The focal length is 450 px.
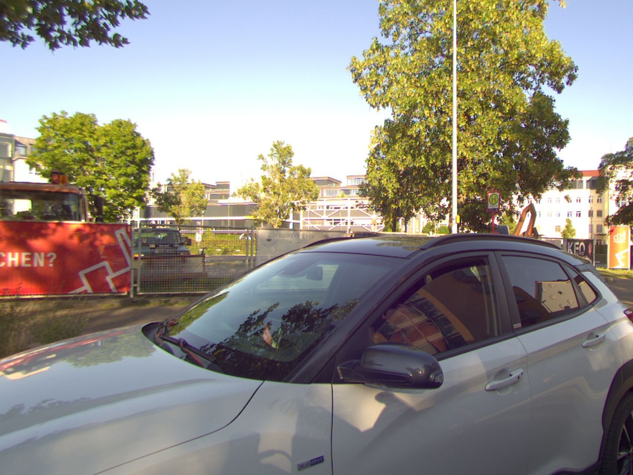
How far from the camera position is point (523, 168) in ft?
56.8

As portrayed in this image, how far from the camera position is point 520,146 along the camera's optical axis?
14550 mm

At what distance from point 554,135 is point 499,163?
187cm

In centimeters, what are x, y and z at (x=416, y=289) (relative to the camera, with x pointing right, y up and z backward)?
(85, -43, -375)

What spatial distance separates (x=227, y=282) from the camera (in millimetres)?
2812

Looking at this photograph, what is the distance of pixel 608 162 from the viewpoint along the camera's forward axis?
3741 centimetres

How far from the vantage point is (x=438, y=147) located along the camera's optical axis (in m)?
16.7

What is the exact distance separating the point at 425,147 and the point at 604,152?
31269 mm

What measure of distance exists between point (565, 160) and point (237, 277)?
1672cm

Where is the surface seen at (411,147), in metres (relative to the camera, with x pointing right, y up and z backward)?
(3.48, 3.15, -16.22)

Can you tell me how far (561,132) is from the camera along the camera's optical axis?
1473 centimetres

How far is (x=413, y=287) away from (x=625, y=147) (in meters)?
43.7

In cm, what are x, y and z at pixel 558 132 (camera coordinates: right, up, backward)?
(822, 343, -1474)

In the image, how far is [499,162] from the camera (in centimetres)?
1490

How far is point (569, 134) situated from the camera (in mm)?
14587

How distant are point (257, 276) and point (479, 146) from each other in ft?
47.9

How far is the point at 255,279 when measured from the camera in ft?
8.34
